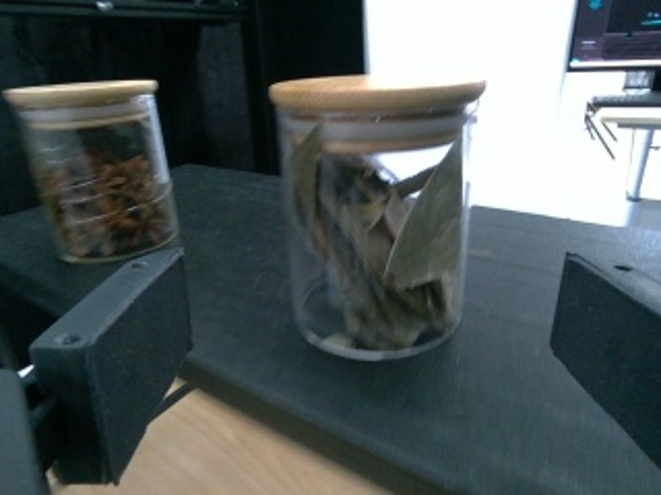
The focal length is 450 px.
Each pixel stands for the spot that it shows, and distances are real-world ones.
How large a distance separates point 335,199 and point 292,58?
58.65 inches

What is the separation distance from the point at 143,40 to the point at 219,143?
404 millimetres

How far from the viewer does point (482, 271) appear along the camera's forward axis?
0.202 metres

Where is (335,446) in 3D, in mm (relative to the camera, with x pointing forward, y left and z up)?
(123, -1, -55)

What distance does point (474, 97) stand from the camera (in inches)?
4.99

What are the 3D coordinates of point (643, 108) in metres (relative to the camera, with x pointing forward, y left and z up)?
(1.281, -0.902, 0.402)

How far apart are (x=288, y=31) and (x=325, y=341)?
4.908 feet

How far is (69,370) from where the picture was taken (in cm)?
6.2

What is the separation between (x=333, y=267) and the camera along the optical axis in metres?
0.141

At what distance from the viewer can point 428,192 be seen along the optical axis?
0.440ft

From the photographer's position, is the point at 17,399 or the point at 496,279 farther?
the point at 496,279

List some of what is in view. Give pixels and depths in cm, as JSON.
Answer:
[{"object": "shelf", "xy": [536, 403], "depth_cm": 12.7}, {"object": "bay-leaf jar", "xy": [374, 211], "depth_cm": 13.4}]

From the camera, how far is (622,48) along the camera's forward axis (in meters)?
1.422

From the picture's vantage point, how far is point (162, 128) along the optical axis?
1.370 meters

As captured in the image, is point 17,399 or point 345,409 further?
point 345,409

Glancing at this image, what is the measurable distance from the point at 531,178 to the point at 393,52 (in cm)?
70.4

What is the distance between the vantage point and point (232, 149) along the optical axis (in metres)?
1.599

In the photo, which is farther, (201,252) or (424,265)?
(201,252)
